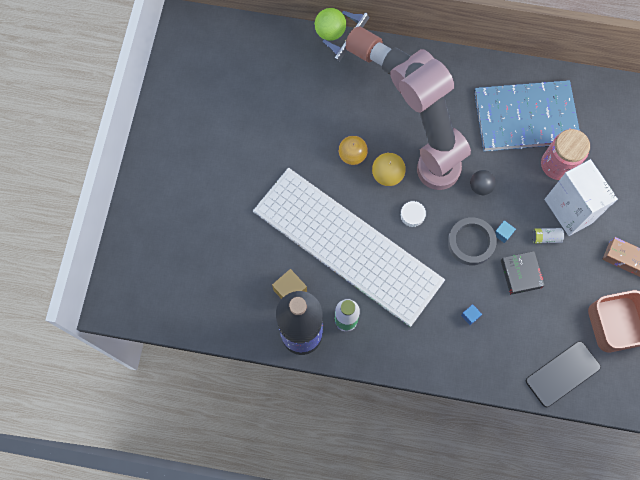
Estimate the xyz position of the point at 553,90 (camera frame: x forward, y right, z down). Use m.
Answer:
(1.897, 0.545, -0.349)

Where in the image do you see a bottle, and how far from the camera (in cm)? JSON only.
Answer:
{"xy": [346, 315], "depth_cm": 163.9}

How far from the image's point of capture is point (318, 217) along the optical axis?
5.949 feet

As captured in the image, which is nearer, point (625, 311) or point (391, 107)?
point (625, 311)

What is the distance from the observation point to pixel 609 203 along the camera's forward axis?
1663 mm

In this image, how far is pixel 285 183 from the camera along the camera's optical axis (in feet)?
6.024

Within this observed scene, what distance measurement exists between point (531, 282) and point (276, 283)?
551 mm

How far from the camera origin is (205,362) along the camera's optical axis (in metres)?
2.355

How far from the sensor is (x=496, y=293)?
5.844 ft

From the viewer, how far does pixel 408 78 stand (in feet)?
5.246

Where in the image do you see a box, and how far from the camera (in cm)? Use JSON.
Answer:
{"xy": [580, 197], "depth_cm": 167.4}

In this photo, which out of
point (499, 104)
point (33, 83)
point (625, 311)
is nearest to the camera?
point (625, 311)

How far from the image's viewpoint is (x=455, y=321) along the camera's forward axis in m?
1.764

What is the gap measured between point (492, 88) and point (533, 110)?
0.107m

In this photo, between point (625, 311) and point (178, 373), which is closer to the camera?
point (625, 311)

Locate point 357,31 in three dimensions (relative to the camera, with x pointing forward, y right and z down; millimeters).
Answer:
(1808, 83, -463)

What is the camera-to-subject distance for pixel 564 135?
5.766 feet

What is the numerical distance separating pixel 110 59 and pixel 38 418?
1144mm

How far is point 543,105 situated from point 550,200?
0.235m
